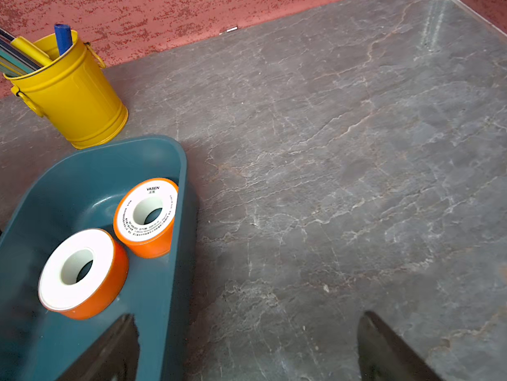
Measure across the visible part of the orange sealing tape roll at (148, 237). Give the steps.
Physical size ≈ 7.2 cm
Edges: (139, 256), (149, 179)
Apparent size = √((149 - 139)² + (256 - 179)²) = 78 px
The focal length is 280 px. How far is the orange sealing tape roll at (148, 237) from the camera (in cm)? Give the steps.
Depth = focal length × physical size / apparent size = 280 × 7.2 / 78 = 25.8 cm
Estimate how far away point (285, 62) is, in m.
0.408
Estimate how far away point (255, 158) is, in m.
0.313
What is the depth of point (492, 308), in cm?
18.7
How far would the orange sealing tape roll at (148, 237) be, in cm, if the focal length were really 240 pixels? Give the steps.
Depth = focal length × physical size / apparent size = 240 × 7.2 / 78 = 22.2 cm
